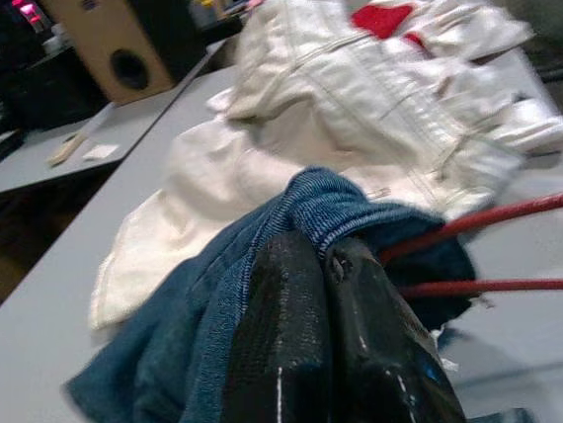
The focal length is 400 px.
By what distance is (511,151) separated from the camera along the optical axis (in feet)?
1.010

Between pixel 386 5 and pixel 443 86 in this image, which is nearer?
pixel 443 86

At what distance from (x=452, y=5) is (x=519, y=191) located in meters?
0.352

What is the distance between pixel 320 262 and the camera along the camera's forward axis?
80 mm

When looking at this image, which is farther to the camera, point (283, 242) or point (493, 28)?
point (493, 28)

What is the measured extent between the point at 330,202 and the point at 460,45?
555mm

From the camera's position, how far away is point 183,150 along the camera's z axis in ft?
1.709

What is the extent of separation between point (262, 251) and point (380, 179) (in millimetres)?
338

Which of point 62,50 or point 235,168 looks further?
point 62,50

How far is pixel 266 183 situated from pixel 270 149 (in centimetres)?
7.4

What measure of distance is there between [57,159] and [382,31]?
2.569 ft

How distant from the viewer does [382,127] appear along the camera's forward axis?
0.402 m

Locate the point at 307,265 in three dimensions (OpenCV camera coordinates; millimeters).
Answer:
(5, 10, 75)

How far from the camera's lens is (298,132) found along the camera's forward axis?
18.12 inches

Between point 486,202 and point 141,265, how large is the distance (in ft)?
1.171

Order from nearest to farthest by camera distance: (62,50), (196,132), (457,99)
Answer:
(457,99) → (196,132) → (62,50)

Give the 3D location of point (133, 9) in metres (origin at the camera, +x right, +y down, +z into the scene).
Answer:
(-0.345, -0.471, 0.945)

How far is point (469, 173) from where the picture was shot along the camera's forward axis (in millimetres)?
318

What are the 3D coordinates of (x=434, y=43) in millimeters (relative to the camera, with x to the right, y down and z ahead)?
(209, -229, 552)

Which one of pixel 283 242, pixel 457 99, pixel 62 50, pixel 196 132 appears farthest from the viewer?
pixel 62 50

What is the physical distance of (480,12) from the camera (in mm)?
577

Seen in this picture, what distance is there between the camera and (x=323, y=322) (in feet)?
0.204

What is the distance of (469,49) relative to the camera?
1.817 ft
